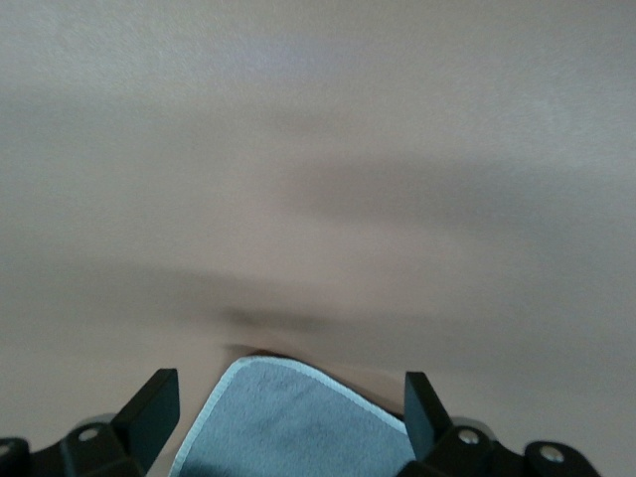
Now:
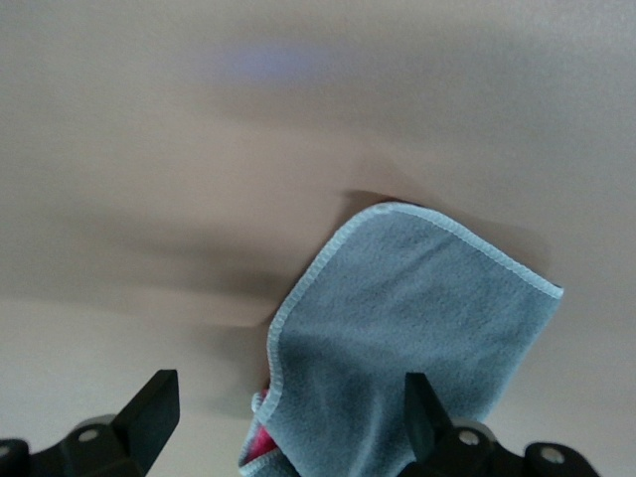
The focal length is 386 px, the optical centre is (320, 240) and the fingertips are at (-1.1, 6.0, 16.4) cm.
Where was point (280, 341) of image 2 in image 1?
[182, 470]
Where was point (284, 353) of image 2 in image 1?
out of view
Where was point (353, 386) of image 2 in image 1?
out of view
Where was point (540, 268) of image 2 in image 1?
[395, 409]
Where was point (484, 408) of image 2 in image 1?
out of view
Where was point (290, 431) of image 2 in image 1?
out of view
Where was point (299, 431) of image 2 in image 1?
out of view
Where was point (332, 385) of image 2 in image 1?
out of view
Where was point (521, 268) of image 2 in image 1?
[376, 409]
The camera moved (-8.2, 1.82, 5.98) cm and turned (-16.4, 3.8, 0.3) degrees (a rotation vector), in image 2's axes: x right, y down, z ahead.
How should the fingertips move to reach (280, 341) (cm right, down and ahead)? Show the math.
Same point in image 1: (182, 470)
Lens distortion: small
With the camera's turn undone = (182, 470) rotated by (16.4, -3.8, -0.3) degrees = (171, 343)
Shift in x = 171 − 280 = -109 px
Pixels from centre = 171 − 320 = -149 px
Depth = (focal length × move right − pixels from centre × move ahead) ÷ shift = (386 × (-8.2) − (-149) × 5.98) ÷ (-109) = (-3165.2 − (-891.02)) ÷ (-109) = -2274.18 ÷ (-109) = 20.9 cm
Right of the camera = (x − centre x) × depth ÷ focal length = (280 − 320) × 20.9 ÷ 386 = -2.2 cm
Down from the camera = (y − centre y) × depth ÷ focal length = (341 − 240) × 20.9 ÷ 386 = 5.5 cm
Offset = (right, down, depth) − fingertips = (-2.2, 5.5, 20.9) − (-1.1, 6.0, 16.4) = (-1.1, -0.5, 4.5) cm
Would the fingertips close on that exact spot? no
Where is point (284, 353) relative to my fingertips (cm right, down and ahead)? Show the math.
Same point in image 1: out of view, so can't triangulate
Estimated depth ≈ 20.3 cm
Right of the camera = (x − centre x) × depth ÷ focal length = (284 − 320) × 20.3 ÷ 386 = -1.9 cm
Down from the camera = (y − centre y) × depth ÷ focal length = (353 − 240) × 20.3 ÷ 386 = 5.9 cm
Offset = (right, down, depth) − fingertips = (-1.9, 5.9, 20.3) − (-1.1, 6.0, 16.4) = (-0.8, -0.1, 3.9) cm
Would the fingertips close on that exact spot? no
